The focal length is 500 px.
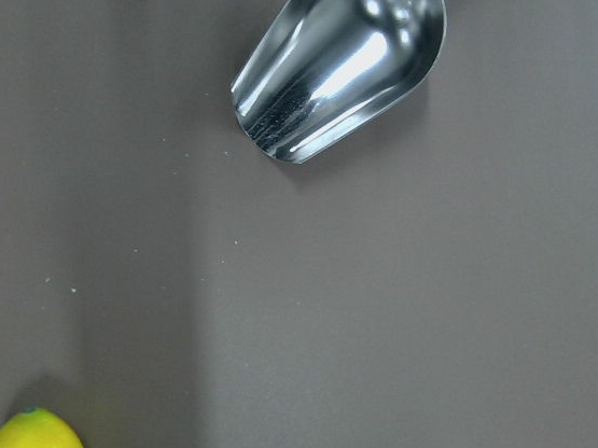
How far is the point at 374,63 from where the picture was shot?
1.059ft

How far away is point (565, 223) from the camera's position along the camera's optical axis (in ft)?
1.167

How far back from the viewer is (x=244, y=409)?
13.98 inches

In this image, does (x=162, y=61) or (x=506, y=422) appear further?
(x=506, y=422)

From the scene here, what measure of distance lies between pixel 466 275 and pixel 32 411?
30.4cm

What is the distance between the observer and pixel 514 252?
355mm

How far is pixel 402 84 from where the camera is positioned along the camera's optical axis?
320mm

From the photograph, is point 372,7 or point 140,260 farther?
point 140,260

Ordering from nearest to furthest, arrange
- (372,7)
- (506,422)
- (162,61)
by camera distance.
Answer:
(372,7) → (162,61) → (506,422)

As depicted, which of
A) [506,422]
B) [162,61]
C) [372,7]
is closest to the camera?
[372,7]

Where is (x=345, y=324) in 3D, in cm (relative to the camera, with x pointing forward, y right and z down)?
(35.4, 3.3, 7.1)

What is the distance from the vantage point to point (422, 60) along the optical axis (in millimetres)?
315

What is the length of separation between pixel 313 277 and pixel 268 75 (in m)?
0.141

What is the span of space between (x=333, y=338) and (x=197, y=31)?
235mm

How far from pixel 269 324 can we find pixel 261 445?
8.6cm

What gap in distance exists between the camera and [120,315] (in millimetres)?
348

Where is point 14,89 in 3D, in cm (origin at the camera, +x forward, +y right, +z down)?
(33.8, -19.7, -9.3)

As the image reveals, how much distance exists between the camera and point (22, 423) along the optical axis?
313 mm

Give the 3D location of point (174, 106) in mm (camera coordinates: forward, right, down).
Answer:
(342, -87, -82)

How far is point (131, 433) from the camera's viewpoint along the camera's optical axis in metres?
0.353

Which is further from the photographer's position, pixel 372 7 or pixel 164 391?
pixel 164 391

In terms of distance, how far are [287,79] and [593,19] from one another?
0.221 metres

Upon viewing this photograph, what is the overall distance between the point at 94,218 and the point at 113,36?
0.127 m
